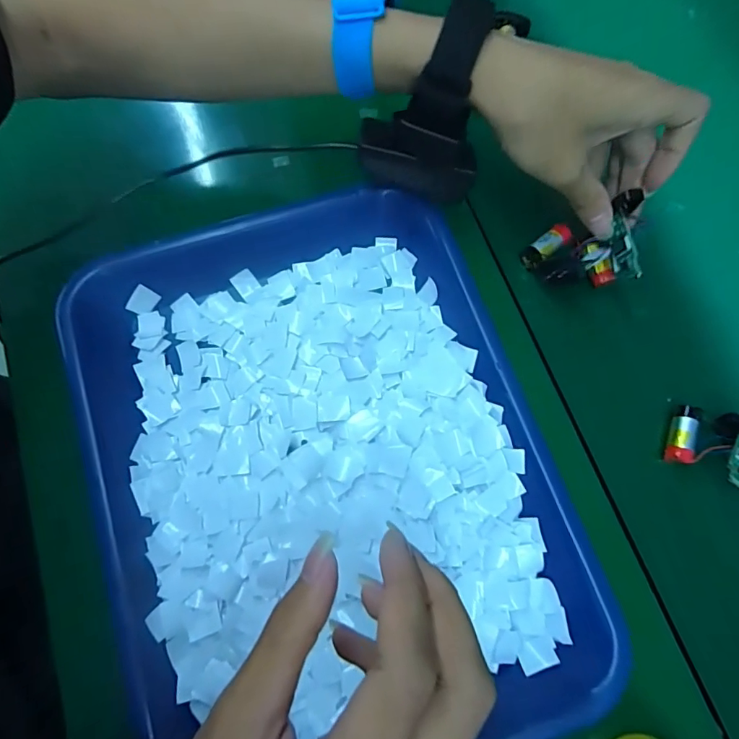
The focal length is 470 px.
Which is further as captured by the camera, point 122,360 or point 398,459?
point 122,360

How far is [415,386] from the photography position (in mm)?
292

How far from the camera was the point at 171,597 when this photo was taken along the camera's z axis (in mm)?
251

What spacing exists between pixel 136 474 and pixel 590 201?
1.032 ft

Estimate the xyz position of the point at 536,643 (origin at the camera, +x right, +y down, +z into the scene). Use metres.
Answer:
(0.095, 0.155, 0.257)

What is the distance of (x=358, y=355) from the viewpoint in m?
0.307

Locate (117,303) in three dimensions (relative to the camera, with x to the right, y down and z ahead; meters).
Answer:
(-0.165, -0.043, 0.312)

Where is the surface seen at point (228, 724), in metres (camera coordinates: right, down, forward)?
(-0.045, 0.113, 0.145)

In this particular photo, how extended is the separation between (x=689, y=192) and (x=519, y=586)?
31.8cm

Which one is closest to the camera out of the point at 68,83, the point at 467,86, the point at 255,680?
the point at 255,680

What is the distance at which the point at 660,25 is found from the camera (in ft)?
1.337

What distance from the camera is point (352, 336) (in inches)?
12.17

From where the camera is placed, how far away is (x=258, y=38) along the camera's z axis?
0.251m

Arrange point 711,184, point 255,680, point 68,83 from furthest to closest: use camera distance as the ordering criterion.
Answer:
point 711,184 > point 68,83 > point 255,680

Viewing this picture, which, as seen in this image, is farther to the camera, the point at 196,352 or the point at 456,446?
the point at 196,352

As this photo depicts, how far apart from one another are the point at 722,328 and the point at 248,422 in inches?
12.84

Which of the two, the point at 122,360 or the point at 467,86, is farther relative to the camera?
the point at 122,360

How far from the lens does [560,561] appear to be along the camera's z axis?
10.34 inches

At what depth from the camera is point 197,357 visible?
1.024ft

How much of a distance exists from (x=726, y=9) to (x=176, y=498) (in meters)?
0.577

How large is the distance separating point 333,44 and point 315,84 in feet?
0.096

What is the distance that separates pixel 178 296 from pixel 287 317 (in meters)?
0.076

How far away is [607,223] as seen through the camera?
300 millimetres
